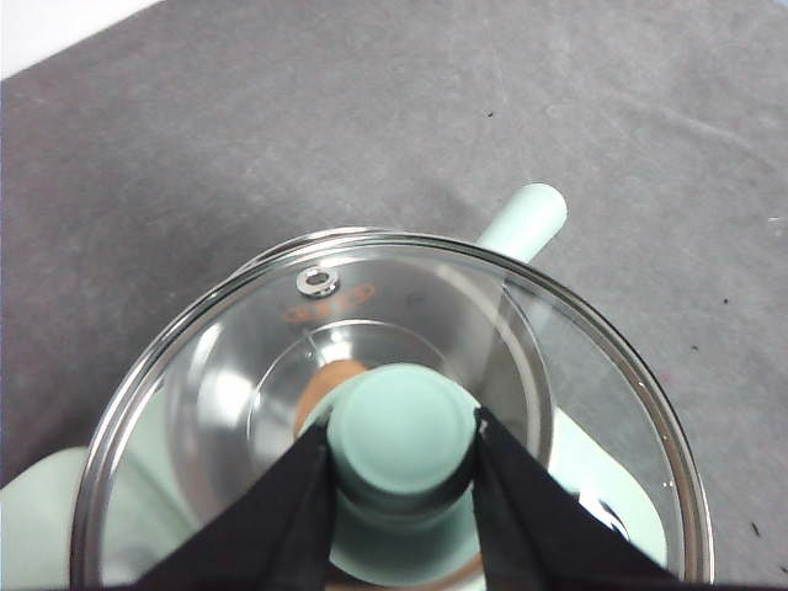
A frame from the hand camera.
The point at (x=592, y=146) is 0.0 inches above the floor.
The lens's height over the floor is 14.3 inches.
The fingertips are 9.4 inches off the floor.
